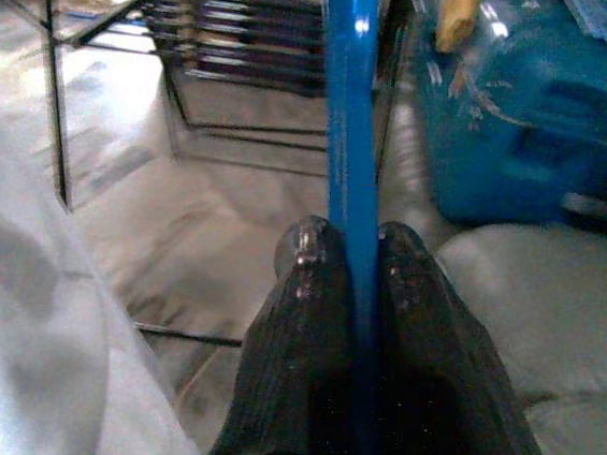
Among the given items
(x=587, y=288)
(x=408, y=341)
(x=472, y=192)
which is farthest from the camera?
(x=472, y=192)

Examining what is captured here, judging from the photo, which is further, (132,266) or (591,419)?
(132,266)

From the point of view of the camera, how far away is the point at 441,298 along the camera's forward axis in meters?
0.07

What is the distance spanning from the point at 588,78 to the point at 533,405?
0.30 m

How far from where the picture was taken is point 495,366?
6.0 cm

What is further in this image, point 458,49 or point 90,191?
point 90,191

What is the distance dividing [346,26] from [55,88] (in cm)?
78.4

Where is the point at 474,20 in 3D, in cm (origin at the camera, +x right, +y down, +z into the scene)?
(20.9, -25.2, 52.6)

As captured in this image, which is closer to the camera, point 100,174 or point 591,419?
point 591,419

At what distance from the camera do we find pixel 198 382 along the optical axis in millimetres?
858

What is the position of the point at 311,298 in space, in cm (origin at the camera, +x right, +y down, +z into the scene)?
(0.1, 1.1, 6.6)

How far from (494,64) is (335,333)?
0.47 meters

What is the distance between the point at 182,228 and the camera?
111.3cm

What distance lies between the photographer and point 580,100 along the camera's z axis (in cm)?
40.2

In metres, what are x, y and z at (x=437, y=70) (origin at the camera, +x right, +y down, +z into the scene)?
(0.200, -0.234, 0.644)

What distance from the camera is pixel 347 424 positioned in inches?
2.48

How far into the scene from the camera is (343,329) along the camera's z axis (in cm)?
6.3

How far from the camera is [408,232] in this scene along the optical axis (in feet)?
0.27

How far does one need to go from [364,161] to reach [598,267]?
0.39 m

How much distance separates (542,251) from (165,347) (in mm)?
750

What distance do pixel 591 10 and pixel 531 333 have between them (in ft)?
1.16

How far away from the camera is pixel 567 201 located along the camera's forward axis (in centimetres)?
46.5

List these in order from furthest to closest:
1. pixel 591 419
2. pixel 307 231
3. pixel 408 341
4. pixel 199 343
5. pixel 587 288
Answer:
pixel 199 343 → pixel 587 288 → pixel 591 419 → pixel 307 231 → pixel 408 341
